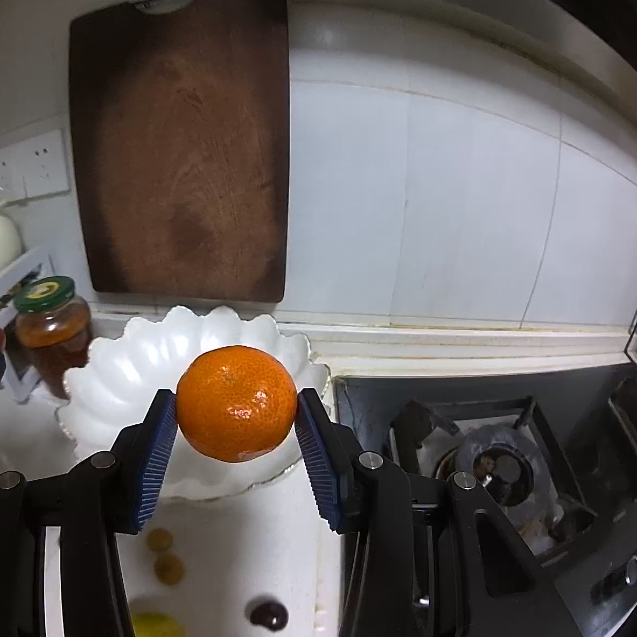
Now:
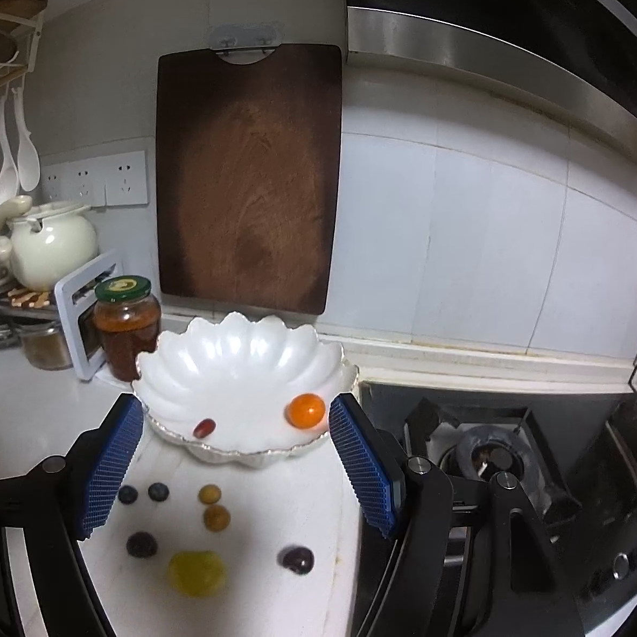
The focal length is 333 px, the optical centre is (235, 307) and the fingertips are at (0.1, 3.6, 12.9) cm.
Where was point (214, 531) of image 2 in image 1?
[168, 585]
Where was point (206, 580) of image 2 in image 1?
out of view
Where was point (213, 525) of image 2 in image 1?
[166, 578]
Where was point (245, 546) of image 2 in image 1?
[207, 599]
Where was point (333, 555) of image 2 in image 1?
[311, 603]
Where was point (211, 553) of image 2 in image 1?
[165, 617]
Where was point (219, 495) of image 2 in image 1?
[170, 541]
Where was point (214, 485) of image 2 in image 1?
[164, 528]
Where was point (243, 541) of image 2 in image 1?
[203, 594]
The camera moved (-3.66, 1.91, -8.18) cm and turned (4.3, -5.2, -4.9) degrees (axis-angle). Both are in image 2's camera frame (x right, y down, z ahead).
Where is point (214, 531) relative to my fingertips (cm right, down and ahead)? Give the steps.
In image 1: (168, 585)
Lens distortion: too large to triangulate
Estimated depth ≈ 27.0 cm
Right of the camera ≈ -2.1 cm
Down from the camera ≈ 21.8 cm
From the fingertips = (right, down, depth) − fingertips = (-2.1, 21.8, 27.0) − (0.1, 3.6, 12.9) = (-2.2, 18.2, 14.1) cm
Is that point where the fingertips would close? no
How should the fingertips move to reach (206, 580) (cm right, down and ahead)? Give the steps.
In image 1: out of view, so can't triangulate
Estimated depth ≈ 19.4 cm
Right of the camera ≈ -2.3 cm
Down from the camera ≈ 21.3 cm
From the fingertips = (right, down, depth) − fingertips = (-2.3, 21.3, 19.4) − (0.1, 3.6, 12.9) = (-2.4, 17.7, 6.5) cm
Is that point where the fingertips would close? no
